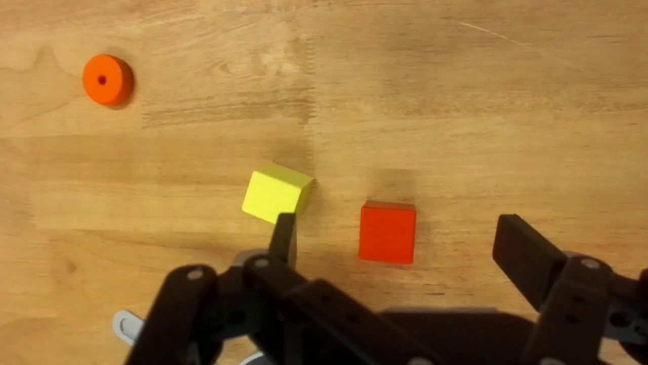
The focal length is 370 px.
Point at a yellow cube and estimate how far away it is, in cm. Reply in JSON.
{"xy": [280, 185], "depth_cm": 23.3}
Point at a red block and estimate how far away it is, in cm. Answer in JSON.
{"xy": [388, 218], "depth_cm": 21.9}
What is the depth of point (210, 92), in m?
0.268
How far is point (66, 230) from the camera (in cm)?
30.6
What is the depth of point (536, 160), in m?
0.226
